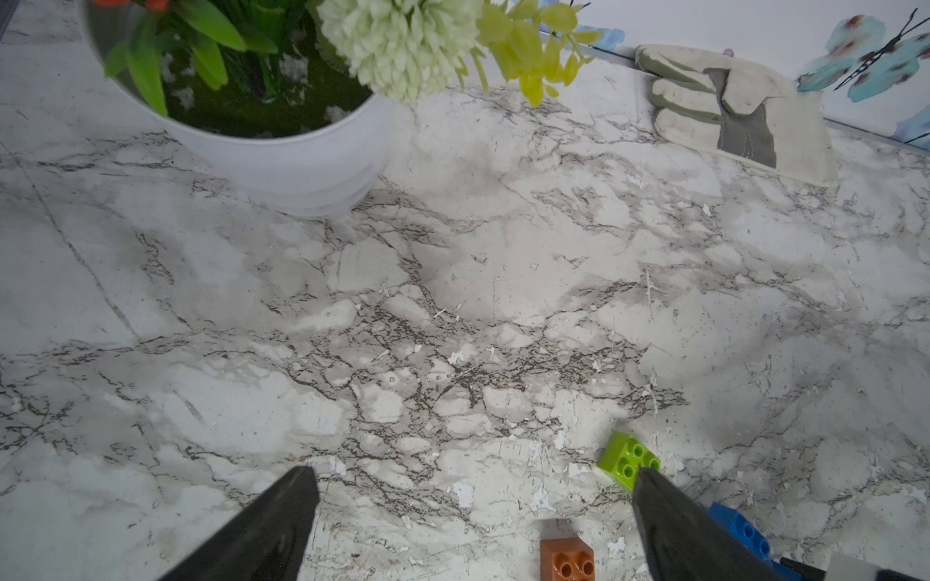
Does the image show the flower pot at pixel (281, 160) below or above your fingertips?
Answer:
In the image, the flower pot at pixel (281, 160) is above the fingertips.
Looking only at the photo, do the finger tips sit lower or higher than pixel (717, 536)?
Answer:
In the photo, the finger tips appear higher than pixel (717, 536).
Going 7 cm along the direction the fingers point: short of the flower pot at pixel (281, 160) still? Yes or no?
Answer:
yes
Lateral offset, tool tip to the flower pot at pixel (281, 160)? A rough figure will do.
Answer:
8 cm left, approximately.
